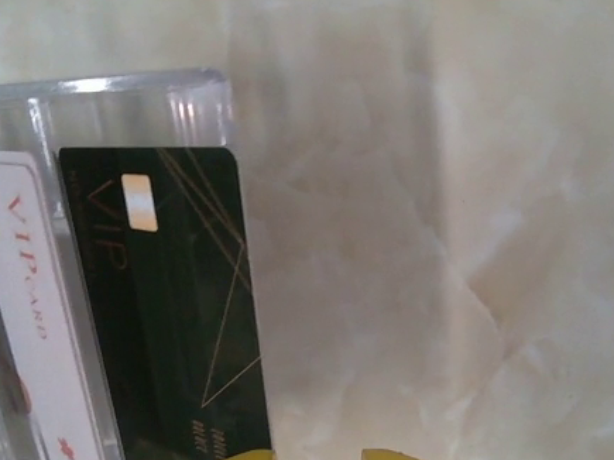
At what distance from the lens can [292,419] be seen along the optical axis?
179mm

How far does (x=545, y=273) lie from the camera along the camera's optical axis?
17.2 cm

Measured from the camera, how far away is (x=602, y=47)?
6.12 inches

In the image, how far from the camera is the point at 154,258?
4.34 inches

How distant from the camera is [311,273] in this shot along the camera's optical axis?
167 mm

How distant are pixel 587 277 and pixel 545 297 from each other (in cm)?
1.5

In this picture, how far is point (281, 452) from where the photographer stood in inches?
7.17

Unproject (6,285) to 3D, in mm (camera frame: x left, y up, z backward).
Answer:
(65, -12, -120)

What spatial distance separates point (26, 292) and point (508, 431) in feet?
0.515

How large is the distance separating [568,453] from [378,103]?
140 millimetres

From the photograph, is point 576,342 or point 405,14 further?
point 576,342

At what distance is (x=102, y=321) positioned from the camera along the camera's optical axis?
12.0 cm

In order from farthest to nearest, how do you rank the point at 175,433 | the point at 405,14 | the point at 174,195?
the point at 405,14
the point at 175,433
the point at 174,195

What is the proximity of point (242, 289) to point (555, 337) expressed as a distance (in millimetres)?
125

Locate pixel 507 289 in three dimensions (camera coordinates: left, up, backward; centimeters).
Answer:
(-6.3, -1.9, -17.3)

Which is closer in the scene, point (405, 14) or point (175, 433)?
point (175, 433)

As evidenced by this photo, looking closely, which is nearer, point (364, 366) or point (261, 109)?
point (261, 109)

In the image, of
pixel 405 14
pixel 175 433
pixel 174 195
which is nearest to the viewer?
pixel 174 195

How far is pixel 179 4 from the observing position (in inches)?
5.80

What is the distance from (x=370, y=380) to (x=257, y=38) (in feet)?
0.355

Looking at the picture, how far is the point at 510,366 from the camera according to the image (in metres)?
0.179

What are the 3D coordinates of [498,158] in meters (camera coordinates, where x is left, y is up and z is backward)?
(-0.056, 0.021, -0.162)

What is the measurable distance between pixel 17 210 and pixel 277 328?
0.086 meters
